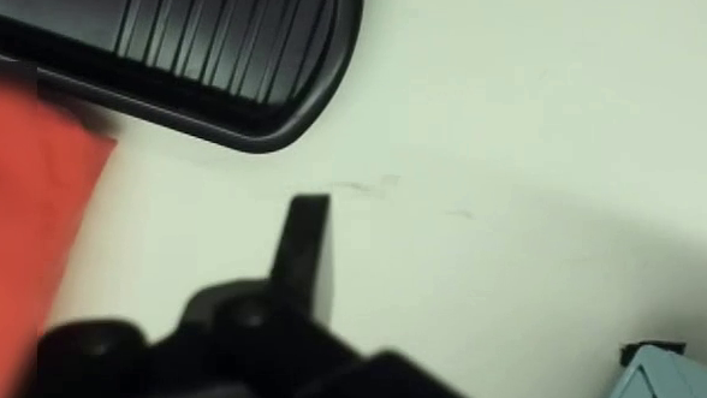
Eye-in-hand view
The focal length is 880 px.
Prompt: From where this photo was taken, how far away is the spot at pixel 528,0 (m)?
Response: About 0.507 m.

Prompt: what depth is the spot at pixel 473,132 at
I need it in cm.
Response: About 54.0 cm.

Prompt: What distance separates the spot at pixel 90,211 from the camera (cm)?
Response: About 57.0 cm.

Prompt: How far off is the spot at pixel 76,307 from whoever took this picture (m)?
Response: About 0.598 m.

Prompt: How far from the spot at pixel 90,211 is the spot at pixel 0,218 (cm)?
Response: About 6.6 cm.

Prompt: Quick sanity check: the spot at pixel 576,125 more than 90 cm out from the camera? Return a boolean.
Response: False

